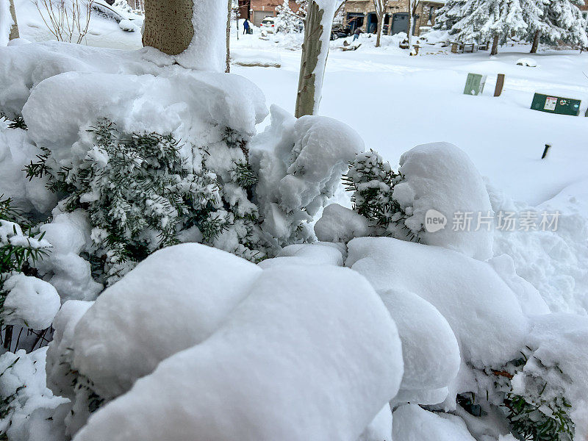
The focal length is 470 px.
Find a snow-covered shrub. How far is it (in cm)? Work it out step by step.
Position in the image: (148, 198)
Edges: (29, 173), (256, 217)
Size in the image = √((256 − 29)² + (217 − 173)²) = 231 px
Real size ≈ 78.9 cm
Depth = focal length × real size / size in the image = 470 × 78.9 / 231 = 160.5 cm
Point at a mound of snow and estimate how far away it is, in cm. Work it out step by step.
Position in the image: (139, 106)
Edges: (22, 112), (262, 99)
Size in the image = √((262 − 22)² + (112 − 99)²) = 240 px
Real size ≈ 84.2 cm
Depth = focal length × real size / size in the image = 470 × 84.2 / 240 = 164.9 cm
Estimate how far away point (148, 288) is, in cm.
94.8
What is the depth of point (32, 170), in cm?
162.5
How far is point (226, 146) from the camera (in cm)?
184.4
